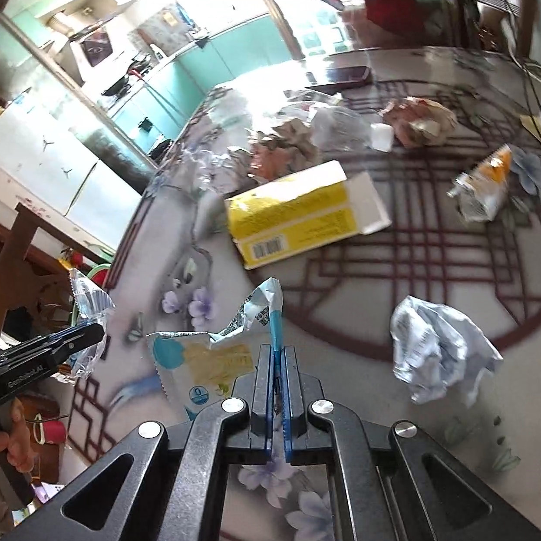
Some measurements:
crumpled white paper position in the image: (442, 347)
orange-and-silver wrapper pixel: (483, 186)
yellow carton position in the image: (298, 212)
